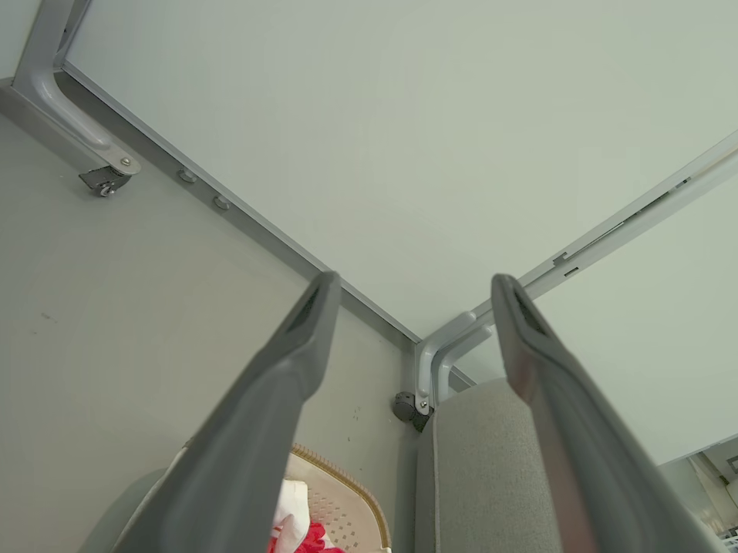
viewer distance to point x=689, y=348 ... 91.4 centimetres
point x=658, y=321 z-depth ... 87.3 centimetres
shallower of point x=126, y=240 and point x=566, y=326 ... point x=126, y=240
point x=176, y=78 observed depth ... 67.1 centimetres
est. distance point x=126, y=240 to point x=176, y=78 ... 29.6 centimetres
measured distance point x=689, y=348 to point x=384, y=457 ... 84.5 centimetres
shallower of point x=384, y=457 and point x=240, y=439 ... point x=240, y=439
